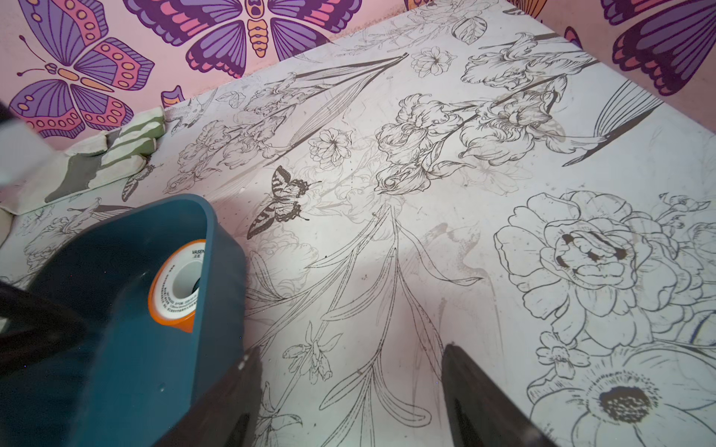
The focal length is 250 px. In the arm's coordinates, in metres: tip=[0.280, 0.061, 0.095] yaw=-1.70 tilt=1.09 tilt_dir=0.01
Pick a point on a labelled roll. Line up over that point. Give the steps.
Labelled roll: at (175, 284)
Where the gripper would land: (386, 382)
Offset right in the picture: about -0.175 m
Offset up in the picture: about 0.067 m
Picture right, in the arm's axes = (cos(yaw), sin(yaw)) = (cos(-1.70), sin(-1.70)) = (-0.129, -0.992)
Picture up, in the arm's axes = (-sin(yaw), cos(yaw)) = (0.992, -0.129)
Move = offset right * picture right + offset up * picture up = -0.175 * (-0.129, -0.992) + 0.067 * (0.992, -0.129) = (0.089, 0.165) m
Target = tip + move = (0.280, 0.061) + (0.089, 0.165) = (0.369, 0.226) m
Distance to move = sqrt(0.089^2 + 0.165^2) = 0.187 m
Lined up already (within 0.02 m)? 0.187 >= 0.02, so no
